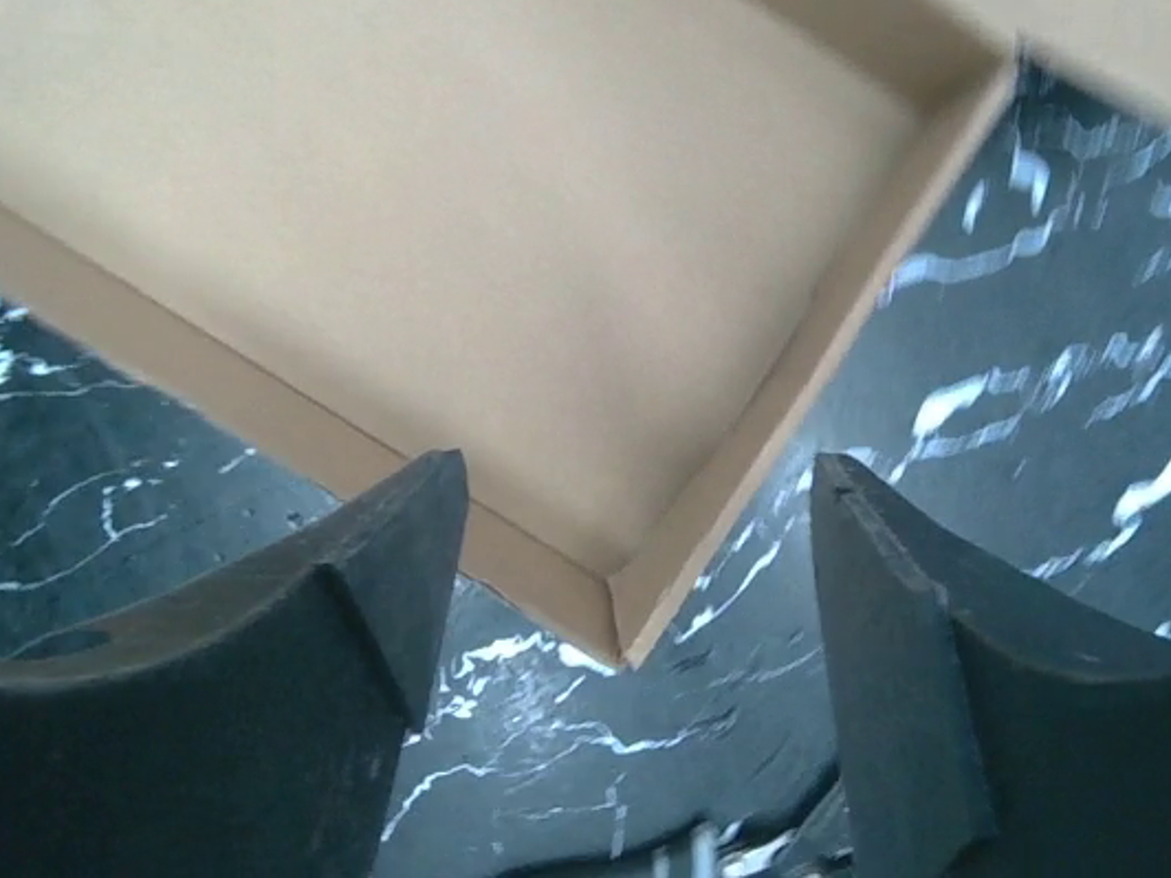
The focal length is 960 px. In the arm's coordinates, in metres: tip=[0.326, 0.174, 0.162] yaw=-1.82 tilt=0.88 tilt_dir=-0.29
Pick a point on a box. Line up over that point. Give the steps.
Box: at (450, 124)
Where the gripper would land: (627, 419)
Gap right in the picture ~ -0.054 m
Gap up in the picture ~ 0.091 m
Picture right, in the arm's axes = (cos(yaw), sin(yaw)) = (cos(-1.82), sin(-1.82)) = (-0.247, -0.969)
Picture up, in the arm's axes = (-sin(yaw), cos(yaw)) = (0.969, -0.247)
Move = gap right * picture right + gap up * picture up = -0.054 * (-0.247, -0.969) + 0.091 * (0.969, -0.247) = (0.102, 0.030) m
New position = tip + move = (0.326, 0.174) + (0.102, 0.030) = (0.428, 0.204) m
Distance to move = sqrt(0.102**2 + 0.030**2) = 0.106 m
Lined up already (within 0.02 m)? 0.106 >= 0.02, so no
